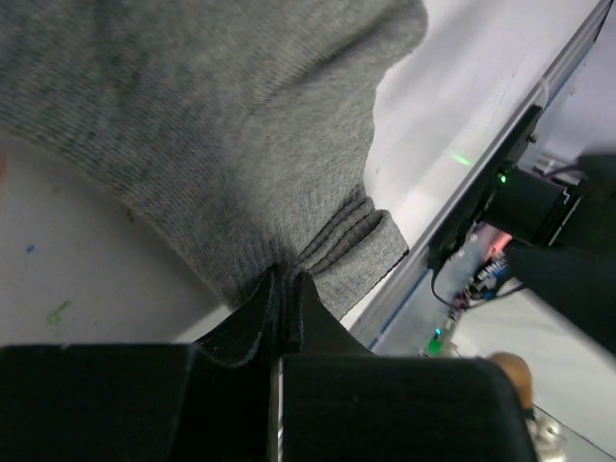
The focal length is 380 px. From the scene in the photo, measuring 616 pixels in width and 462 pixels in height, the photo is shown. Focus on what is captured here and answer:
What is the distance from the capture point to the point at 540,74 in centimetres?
35.2

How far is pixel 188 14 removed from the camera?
2.97 inches

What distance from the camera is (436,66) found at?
175 mm

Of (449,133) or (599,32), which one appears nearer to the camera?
(449,133)

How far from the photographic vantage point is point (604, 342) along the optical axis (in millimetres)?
118

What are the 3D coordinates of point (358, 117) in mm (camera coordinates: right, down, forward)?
(19, -41, 135)

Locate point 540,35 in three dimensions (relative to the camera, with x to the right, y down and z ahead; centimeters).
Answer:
(17.9, -15.2, 28.4)

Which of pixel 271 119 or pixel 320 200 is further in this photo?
pixel 320 200

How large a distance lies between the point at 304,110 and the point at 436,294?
46.3 cm

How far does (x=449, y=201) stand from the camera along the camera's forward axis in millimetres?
326

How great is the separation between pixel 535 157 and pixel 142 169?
69.9cm

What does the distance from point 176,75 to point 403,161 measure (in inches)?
5.79

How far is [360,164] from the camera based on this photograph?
0.151 m

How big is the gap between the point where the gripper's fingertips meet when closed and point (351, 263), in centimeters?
2.7

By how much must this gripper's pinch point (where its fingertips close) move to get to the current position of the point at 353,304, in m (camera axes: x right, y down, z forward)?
(0.027, 0.014, 0.016)

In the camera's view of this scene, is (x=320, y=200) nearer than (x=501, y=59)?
Yes

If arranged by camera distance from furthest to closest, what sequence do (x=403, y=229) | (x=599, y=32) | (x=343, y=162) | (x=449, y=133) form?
(x=599, y=32), (x=403, y=229), (x=449, y=133), (x=343, y=162)

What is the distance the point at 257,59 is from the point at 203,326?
0.092 metres

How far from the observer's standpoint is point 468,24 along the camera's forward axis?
178 mm

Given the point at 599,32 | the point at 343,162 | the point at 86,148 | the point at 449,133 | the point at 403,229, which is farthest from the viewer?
the point at 599,32

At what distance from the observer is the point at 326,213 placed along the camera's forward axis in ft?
0.491

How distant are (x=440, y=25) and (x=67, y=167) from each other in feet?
0.505

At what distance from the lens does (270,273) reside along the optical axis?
13.4 centimetres

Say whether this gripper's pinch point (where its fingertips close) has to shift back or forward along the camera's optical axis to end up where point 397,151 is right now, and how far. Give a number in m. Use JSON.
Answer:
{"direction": "forward", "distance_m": 0.041}

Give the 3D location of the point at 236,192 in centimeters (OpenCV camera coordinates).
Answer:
(-2.1, -1.2, 11.1)

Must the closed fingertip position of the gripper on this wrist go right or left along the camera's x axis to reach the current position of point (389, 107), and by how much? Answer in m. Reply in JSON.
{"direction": "right", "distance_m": 0.041}

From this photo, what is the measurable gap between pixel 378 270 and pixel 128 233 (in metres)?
0.107
